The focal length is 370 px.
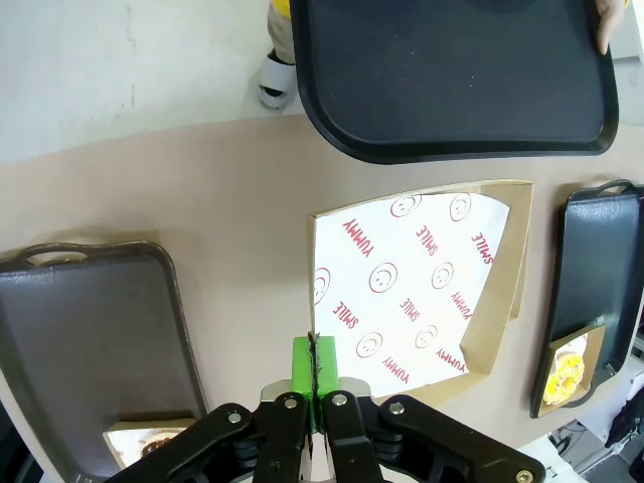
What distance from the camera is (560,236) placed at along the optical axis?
0.425m

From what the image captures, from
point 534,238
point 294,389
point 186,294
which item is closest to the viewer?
point 294,389

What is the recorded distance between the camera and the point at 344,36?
0.686 ft

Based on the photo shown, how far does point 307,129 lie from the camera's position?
352 millimetres

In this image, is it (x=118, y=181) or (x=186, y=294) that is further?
(x=186, y=294)

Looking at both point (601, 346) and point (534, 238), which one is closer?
point (534, 238)

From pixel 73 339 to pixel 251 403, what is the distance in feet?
0.756

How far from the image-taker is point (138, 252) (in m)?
0.336

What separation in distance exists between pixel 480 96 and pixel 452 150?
52 millimetres

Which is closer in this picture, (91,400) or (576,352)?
(91,400)

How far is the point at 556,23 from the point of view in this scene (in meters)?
0.233

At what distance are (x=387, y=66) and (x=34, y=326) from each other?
46.5 centimetres

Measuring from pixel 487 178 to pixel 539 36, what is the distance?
0.196 metres

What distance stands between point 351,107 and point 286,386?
17.7 centimetres

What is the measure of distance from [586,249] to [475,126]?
37.1 centimetres

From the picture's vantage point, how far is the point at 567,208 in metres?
0.404

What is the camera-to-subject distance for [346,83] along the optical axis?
8.61 inches

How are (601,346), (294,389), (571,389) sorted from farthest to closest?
(601,346)
(571,389)
(294,389)

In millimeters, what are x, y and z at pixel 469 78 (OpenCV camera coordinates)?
(109, -123, 234)

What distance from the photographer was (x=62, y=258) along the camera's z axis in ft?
1.075

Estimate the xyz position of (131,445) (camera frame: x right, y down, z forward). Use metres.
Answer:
(-0.238, 0.249, 0.363)

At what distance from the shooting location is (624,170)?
17.67 inches

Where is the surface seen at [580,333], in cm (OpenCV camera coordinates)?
(41.9, 14.2, 47.2)
